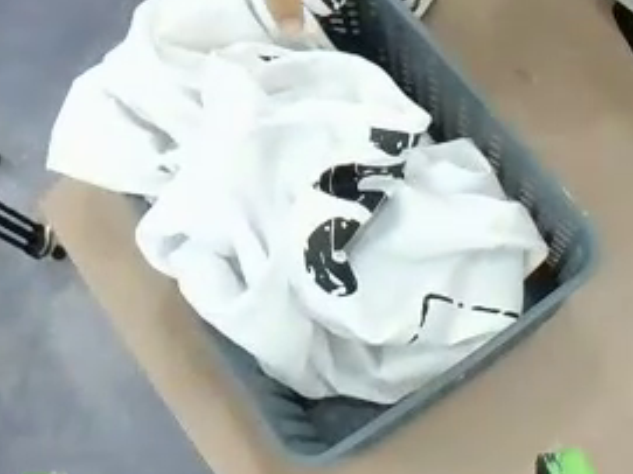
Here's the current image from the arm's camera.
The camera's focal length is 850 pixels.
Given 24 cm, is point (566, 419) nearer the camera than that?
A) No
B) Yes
A
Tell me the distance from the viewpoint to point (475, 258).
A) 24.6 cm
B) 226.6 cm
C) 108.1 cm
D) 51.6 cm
D
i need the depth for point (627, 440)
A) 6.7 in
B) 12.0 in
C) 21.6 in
C
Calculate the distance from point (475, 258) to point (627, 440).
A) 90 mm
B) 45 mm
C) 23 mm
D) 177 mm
D
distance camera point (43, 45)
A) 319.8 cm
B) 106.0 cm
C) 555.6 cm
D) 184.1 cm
D
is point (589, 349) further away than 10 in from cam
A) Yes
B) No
A
